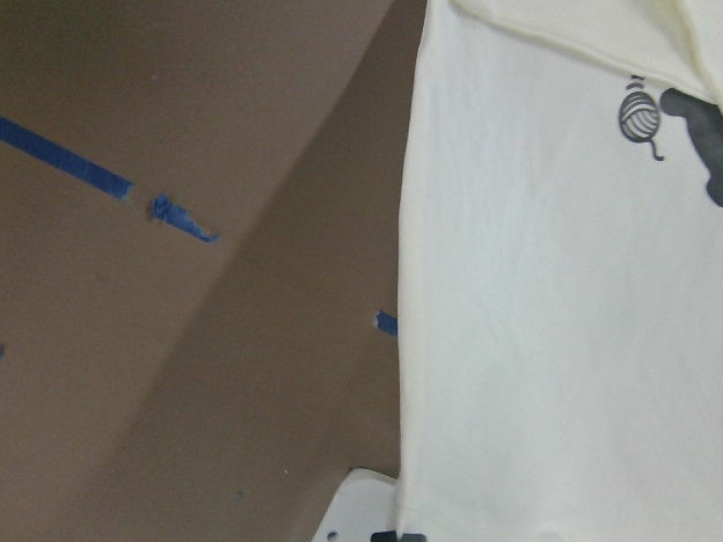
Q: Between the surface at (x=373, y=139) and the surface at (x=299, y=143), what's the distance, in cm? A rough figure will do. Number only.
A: 4
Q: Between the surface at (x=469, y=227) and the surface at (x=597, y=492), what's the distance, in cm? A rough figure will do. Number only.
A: 18
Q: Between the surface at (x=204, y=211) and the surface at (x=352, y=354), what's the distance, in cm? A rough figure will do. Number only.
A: 11
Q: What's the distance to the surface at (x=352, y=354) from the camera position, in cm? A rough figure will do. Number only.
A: 30
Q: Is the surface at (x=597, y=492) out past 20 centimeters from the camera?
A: yes
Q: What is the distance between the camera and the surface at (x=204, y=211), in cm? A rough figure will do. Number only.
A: 28
